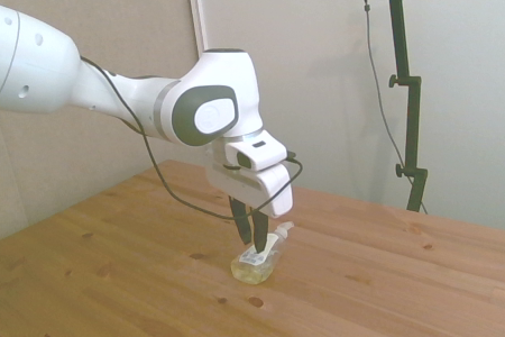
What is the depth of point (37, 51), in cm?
45.3
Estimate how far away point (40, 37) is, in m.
0.459
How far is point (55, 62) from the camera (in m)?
0.467
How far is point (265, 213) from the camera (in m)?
0.732
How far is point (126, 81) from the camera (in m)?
0.664
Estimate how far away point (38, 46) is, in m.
0.454
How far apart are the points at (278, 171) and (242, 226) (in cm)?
16.4
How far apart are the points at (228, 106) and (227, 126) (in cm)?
2.9
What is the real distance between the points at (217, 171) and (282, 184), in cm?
15.5
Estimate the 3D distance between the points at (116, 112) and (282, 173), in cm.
26.4
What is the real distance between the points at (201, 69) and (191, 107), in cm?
7.2
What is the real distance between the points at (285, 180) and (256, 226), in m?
0.117
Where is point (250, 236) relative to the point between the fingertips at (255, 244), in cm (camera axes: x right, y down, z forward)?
-0.7, -1.1, 1.0
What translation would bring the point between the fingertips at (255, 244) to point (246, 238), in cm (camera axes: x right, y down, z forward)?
-1.6, -0.8, 0.5
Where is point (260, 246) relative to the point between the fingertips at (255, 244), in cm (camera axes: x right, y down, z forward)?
0.9, -0.2, -2.0
